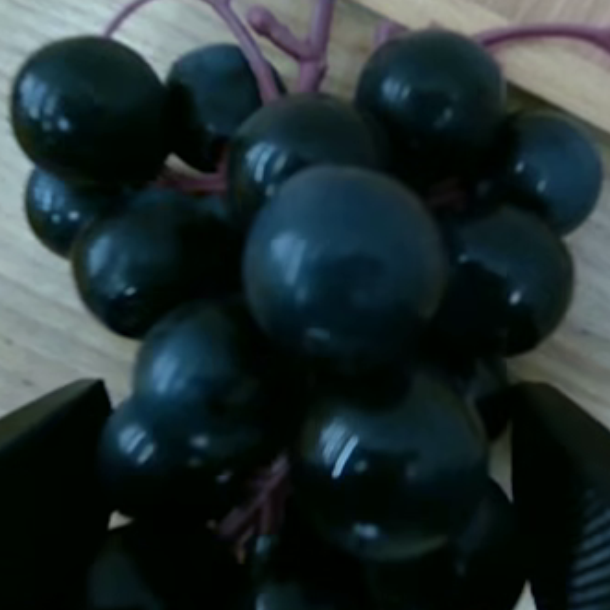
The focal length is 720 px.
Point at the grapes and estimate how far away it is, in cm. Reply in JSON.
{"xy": [343, 268], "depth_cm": 6.8}
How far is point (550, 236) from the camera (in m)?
0.09
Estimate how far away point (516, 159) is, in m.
0.09
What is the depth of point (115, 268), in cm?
9.3
